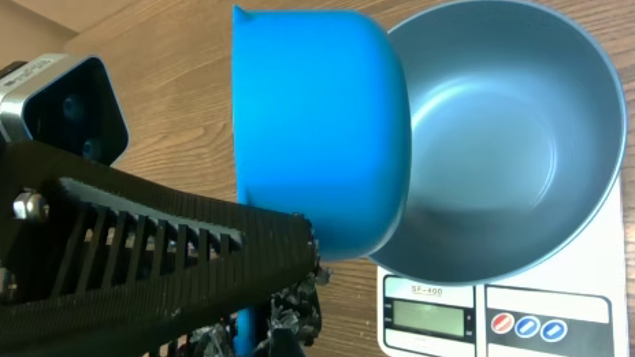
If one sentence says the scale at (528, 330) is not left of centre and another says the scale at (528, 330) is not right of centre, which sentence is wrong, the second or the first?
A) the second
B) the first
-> A) the second
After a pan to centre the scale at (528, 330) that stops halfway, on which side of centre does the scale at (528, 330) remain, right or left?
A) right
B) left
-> A) right
